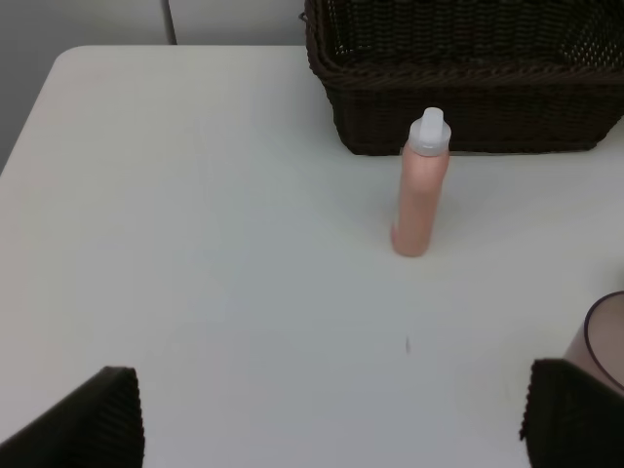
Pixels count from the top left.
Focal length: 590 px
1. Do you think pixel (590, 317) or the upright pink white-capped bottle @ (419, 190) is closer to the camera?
pixel (590, 317)
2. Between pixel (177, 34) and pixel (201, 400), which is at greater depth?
pixel (177, 34)
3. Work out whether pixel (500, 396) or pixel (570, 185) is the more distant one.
pixel (570, 185)
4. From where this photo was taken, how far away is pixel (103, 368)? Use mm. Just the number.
402
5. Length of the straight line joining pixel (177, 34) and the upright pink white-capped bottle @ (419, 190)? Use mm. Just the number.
410
